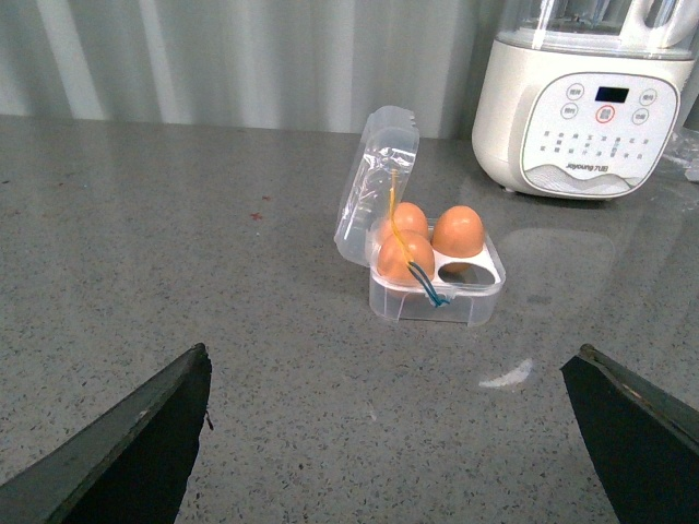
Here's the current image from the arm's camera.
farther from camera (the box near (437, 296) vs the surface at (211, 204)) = surface at (211, 204)
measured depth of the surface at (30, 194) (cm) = 48.3
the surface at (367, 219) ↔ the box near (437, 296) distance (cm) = 7.2
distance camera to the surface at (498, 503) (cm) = 20.9
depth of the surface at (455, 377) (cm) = 27.9
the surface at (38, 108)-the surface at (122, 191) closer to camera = surface at (122, 191)
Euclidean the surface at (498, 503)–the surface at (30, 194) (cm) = 54.5
